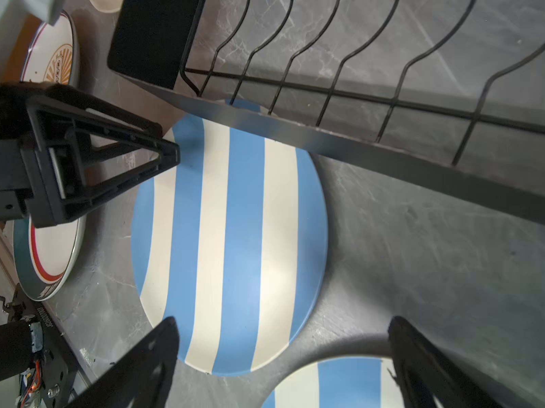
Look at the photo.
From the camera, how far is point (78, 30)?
That's 14.7 in.
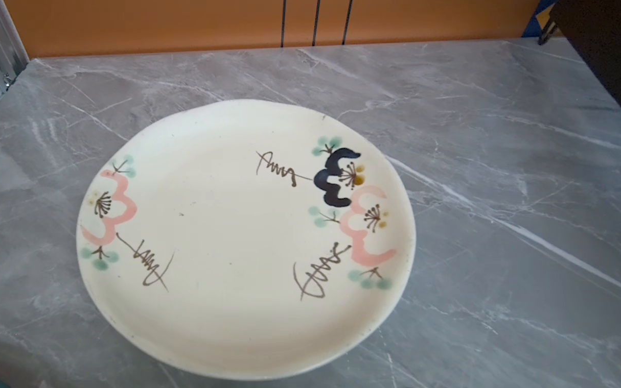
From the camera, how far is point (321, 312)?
That's 7.0 in.
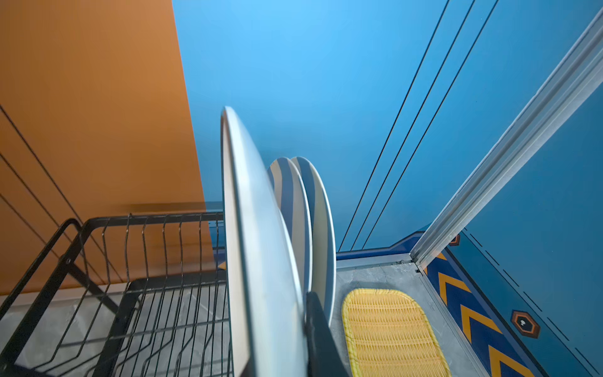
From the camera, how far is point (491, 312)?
That's 18.9 in.
